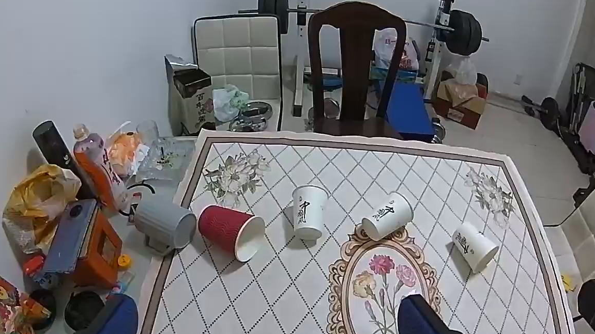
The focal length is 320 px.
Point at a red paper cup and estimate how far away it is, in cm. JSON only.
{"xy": [235, 232], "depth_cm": 52.5}
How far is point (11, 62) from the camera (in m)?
0.413
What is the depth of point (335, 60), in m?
2.260
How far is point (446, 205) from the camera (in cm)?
63.3
